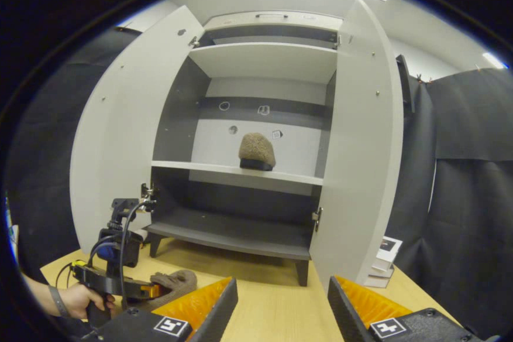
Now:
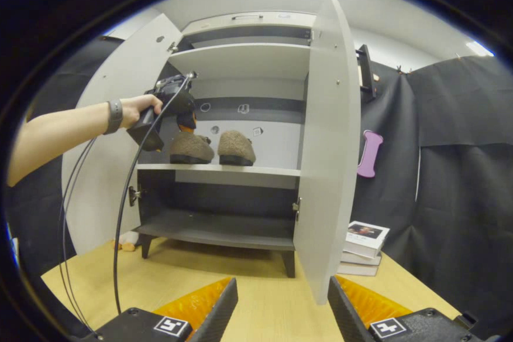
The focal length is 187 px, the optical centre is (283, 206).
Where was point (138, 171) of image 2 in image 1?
[152, 168]
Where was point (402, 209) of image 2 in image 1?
[414, 222]
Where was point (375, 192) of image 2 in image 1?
hidden
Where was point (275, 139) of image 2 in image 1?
[295, 143]
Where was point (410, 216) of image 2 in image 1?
[421, 229]
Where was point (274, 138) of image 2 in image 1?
[294, 143]
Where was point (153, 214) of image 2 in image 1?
[164, 213]
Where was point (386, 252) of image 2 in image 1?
[397, 264]
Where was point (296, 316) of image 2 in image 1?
[307, 326]
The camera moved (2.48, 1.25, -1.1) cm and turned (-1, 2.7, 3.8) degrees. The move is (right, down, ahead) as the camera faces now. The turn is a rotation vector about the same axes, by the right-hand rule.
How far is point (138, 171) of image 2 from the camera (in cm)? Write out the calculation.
Match in image 1: (152, 168)
Lens distortion: too large to triangulate
Depth by eye ≈ 40.9 cm
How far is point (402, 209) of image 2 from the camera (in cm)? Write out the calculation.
Match in image 1: (414, 222)
Lens distortion: too large to triangulate
Depth by eye ≈ 96.6 cm
